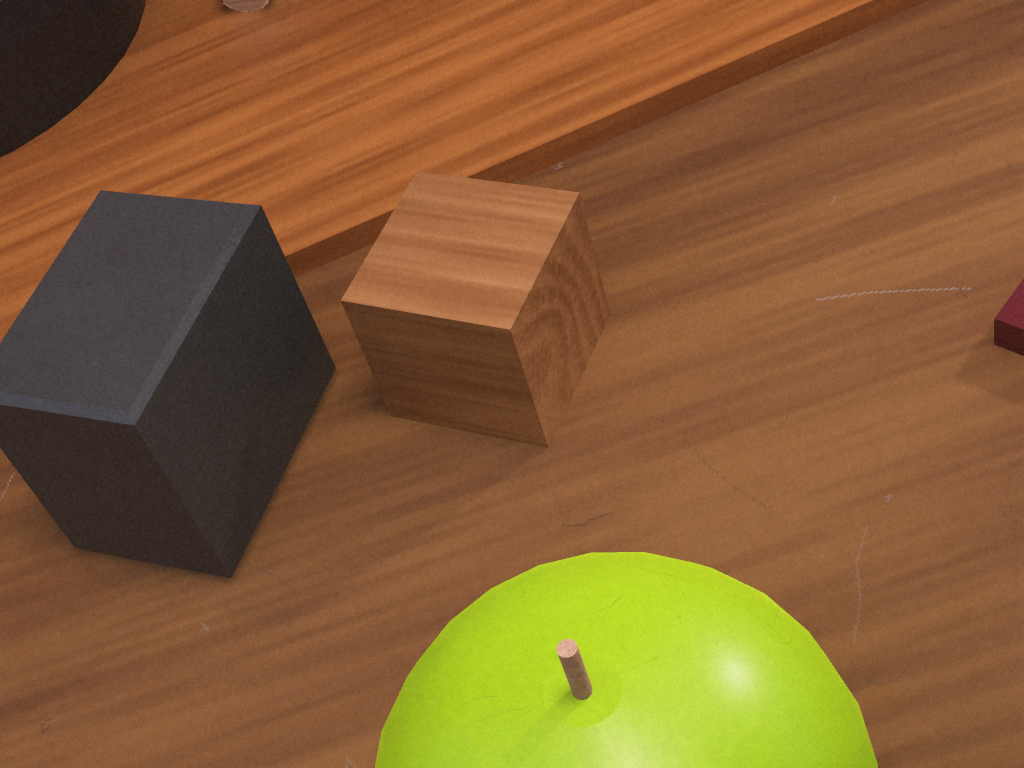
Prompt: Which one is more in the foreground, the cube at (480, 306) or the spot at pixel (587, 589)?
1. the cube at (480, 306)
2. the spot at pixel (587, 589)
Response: 2.

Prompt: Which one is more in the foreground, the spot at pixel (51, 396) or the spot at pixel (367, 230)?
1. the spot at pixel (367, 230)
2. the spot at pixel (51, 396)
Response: 2.

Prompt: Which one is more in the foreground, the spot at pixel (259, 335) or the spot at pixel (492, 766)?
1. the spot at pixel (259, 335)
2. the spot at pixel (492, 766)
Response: 2.

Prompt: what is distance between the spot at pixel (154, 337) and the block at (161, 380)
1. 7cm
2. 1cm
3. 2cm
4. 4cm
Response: 2.

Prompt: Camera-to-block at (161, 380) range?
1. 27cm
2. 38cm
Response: 1.

